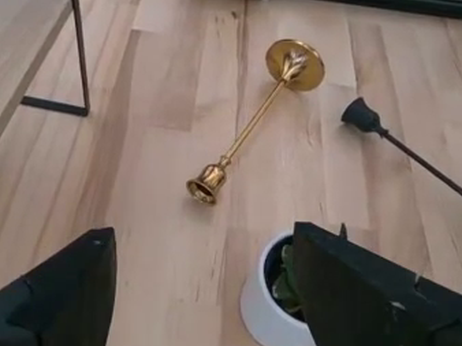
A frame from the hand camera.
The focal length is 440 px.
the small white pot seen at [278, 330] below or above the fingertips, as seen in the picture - below
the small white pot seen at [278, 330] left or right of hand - right
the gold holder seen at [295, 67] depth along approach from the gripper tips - 383 millimetres
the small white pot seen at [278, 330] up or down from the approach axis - down
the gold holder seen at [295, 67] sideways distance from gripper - 125 millimetres to the right
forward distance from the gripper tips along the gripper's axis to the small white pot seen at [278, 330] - 157 millimetres
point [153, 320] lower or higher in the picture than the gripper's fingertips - lower
